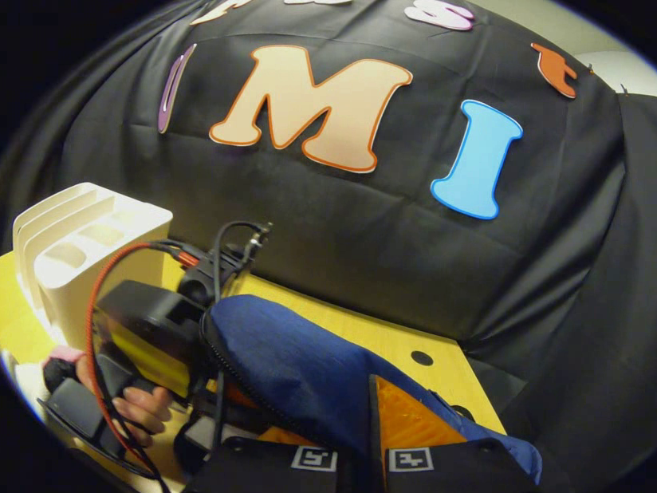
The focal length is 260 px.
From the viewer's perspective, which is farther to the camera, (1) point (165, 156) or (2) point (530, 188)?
(1) point (165, 156)

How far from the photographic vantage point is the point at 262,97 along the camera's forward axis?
42.8 cm

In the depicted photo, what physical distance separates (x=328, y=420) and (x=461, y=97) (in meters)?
0.597

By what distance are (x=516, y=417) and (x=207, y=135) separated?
1.192 metres

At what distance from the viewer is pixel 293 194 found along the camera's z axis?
19.58 inches

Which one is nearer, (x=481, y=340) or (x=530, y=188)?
(x=530, y=188)

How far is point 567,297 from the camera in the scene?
45.1cm

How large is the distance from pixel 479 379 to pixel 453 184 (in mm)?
579

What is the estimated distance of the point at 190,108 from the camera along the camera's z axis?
1.501 feet

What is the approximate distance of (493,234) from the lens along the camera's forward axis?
455mm

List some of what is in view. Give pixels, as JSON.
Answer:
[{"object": "white bookshelf", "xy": [84, 253]}, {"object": "schoolbag", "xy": [300, 372]}]

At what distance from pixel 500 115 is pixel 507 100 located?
0.060m

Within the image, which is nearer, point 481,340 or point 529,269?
point 529,269

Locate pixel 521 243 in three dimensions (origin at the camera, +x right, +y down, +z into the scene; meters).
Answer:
(0.424, -0.017, 0.449)

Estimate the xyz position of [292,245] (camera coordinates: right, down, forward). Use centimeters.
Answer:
(-7.7, -0.3, 53.2)

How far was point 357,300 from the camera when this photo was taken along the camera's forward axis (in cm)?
54.4

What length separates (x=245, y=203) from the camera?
52.0 cm

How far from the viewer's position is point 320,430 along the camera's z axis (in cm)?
7.2
